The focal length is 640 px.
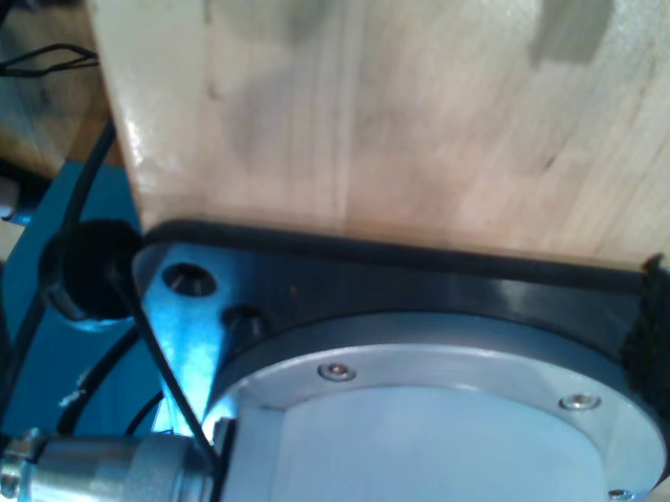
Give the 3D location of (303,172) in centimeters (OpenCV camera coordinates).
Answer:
(-0.6, -1.6, 12.4)

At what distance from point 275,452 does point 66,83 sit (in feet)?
4.219

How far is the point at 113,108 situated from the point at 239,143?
2.4cm

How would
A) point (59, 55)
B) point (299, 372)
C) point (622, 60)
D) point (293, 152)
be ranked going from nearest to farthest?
1. point (622, 60)
2. point (293, 152)
3. point (299, 372)
4. point (59, 55)

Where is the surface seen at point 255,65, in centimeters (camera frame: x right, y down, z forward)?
(-1.3, -3.2, 10.7)

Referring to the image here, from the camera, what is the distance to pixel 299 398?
0.485 ft

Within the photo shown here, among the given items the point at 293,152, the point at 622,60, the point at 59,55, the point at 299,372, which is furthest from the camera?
the point at 59,55

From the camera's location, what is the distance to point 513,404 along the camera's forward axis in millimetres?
139

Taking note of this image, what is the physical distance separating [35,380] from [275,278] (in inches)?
39.16

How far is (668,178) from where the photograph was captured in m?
0.115

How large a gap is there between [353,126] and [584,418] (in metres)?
0.088

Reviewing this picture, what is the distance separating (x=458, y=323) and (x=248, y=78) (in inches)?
2.48

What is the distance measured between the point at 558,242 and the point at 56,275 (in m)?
0.113

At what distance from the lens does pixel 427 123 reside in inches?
4.41

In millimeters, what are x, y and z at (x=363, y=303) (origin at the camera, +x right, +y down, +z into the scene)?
(7, 11, 143)

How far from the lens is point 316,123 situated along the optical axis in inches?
4.51

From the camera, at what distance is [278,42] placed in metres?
0.104

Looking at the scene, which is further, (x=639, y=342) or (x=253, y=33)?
(x=639, y=342)

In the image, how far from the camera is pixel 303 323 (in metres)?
0.139

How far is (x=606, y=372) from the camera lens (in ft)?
0.446

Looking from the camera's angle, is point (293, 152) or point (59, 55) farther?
point (59, 55)

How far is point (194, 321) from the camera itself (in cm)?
15.9
